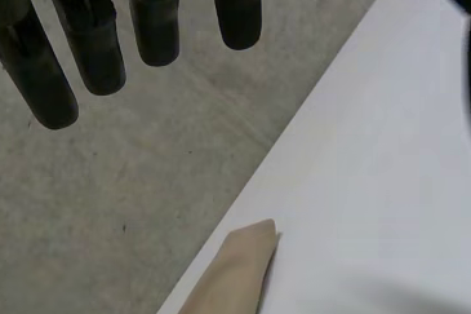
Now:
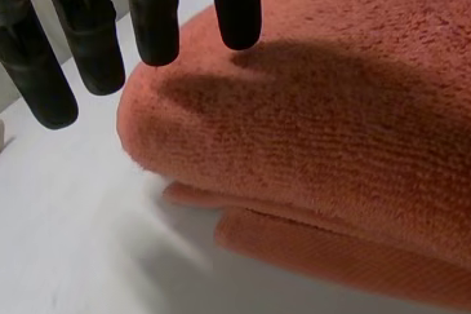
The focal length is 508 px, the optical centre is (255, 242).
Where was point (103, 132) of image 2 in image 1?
[423, 196]
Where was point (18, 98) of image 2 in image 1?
[235, 201]
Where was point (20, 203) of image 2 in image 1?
[366, 286]
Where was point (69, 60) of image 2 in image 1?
[270, 153]
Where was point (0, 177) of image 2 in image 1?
[305, 269]
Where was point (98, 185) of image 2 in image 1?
out of view
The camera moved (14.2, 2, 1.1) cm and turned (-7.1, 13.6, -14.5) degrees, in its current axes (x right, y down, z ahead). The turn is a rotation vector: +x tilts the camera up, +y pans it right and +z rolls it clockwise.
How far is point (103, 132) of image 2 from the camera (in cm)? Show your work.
Match in image 1: (423, 196)
Lens distortion: small
Without the rotation = (423, 196) rotated by (7.1, -13.6, 14.5) degrees = (313, 163)
Parallax in x = 313 - 103 = 210 px
Pixels from centre = 313 - 255 = 58 px
Depth = (focal length * move right - pixels from centre * move ahead) / parallax = (508 * 14.2 - 58 * 1.1) / 210 = (7213.6 - 63.8) / 210 = 7149.8 / 210 = 34.0 cm
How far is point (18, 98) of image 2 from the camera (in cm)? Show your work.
Match in image 1: (235, 201)
Lens distortion: small
Without the rotation = (235, 201) rotated by (7.1, -13.6, 14.5) degrees = (130, 115)
Parallax in x = 130 - 18 = 112 px
Pixels from centre = 130 - 255 = -125 px
Depth = (focal length * move right - pixels from centre * move ahead) / parallax = (508 * 14.2 - (-125) * 1.1) / 112 = (7213.6 - (-137.5)) / 112 = 7351.1 / 112 = 65.6 cm
